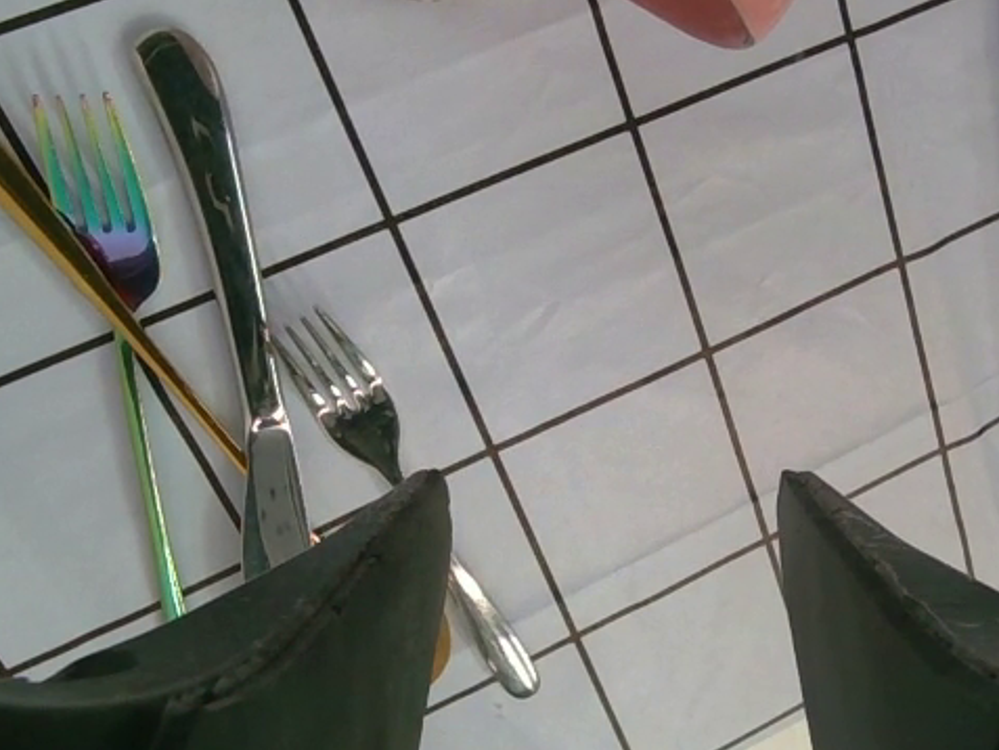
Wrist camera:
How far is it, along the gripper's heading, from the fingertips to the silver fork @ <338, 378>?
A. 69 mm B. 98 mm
B
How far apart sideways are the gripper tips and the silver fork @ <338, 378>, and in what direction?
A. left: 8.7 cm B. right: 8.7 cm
A
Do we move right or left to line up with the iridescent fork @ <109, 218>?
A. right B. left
B
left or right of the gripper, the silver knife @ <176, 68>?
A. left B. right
A
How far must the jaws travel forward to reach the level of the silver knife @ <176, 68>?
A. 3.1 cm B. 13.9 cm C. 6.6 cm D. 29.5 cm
B
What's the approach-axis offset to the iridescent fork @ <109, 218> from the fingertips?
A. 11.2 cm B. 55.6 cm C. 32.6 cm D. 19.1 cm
A
